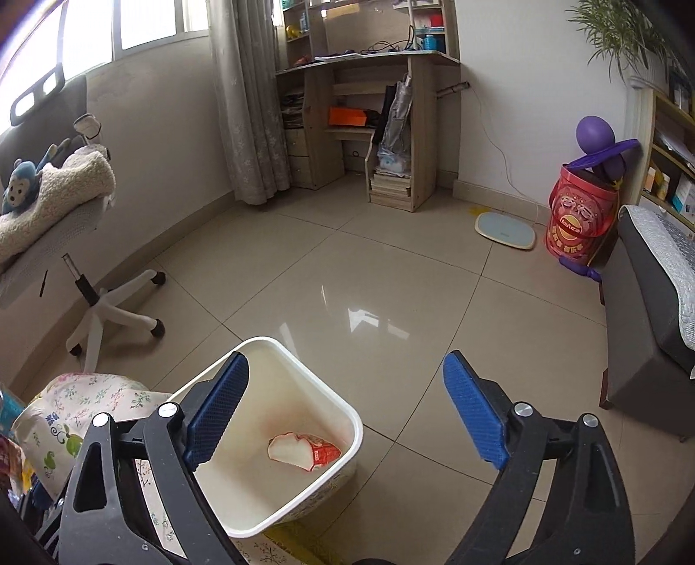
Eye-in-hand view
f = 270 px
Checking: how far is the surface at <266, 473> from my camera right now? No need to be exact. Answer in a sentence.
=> The camera sees the surface at <266, 473> at a depth of 39 cm.
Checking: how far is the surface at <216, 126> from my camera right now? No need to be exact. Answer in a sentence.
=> The camera sees the surface at <216, 126> at a depth of 113 cm.
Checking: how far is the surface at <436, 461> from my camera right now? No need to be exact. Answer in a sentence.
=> The camera sees the surface at <436, 461> at a depth of 43 cm.
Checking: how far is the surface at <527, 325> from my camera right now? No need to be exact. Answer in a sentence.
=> The camera sees the surface at <527, 325> at a depth of 63 cm.
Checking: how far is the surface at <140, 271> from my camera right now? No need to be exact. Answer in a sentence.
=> The camera sees the surface at <140, 271> at a depth of 104 cm.
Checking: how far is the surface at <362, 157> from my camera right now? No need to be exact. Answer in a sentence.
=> The camera sees the surface at <362, 157> at a depth of 154 cm.
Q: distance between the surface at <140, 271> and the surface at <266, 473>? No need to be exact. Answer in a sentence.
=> The Euclidean distance from the surface at <140, 271> to the surface at <266, 473> measures 117 cm.
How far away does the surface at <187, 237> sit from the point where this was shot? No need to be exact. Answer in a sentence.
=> The scene depth at the surface at <187, 237> is 121 cm.
